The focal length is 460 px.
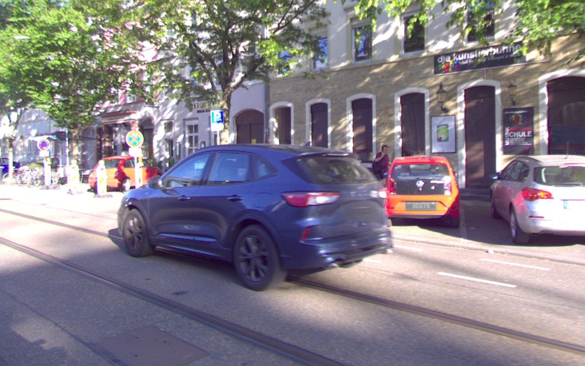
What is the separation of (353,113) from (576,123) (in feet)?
25.7

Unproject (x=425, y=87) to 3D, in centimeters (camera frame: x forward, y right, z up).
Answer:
(1542, 463, 321)

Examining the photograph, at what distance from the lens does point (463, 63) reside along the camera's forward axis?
47.2ft

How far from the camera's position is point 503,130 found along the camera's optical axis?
1371cm

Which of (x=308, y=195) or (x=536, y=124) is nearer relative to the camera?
(x=308, y=195)

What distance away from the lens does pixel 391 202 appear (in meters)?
4.45

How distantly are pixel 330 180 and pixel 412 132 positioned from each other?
12266 millimetres

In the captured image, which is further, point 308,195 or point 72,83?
point 72,83

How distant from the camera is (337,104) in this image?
717 inches

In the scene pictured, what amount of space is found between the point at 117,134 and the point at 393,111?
21653mm

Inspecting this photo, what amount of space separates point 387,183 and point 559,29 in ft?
14.9

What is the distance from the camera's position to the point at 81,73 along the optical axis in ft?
77.5

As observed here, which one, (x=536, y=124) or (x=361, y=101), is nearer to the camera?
(x=536, y=124)

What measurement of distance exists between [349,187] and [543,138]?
1103 centimetres

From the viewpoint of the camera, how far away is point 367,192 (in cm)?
438

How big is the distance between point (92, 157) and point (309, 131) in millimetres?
21908

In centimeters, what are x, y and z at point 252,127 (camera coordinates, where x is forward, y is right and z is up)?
(2203, -189, 260)

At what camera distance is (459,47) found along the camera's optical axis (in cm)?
1453

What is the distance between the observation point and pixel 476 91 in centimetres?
1434

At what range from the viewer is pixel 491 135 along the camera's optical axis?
559 inches

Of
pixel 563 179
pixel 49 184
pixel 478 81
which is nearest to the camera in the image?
pixel 563 179

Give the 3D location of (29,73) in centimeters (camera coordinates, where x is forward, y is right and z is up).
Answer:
(2423, -1375, 560)

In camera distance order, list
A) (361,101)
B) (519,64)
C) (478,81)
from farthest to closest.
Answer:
(361,101) → (478,81) → (519,64)
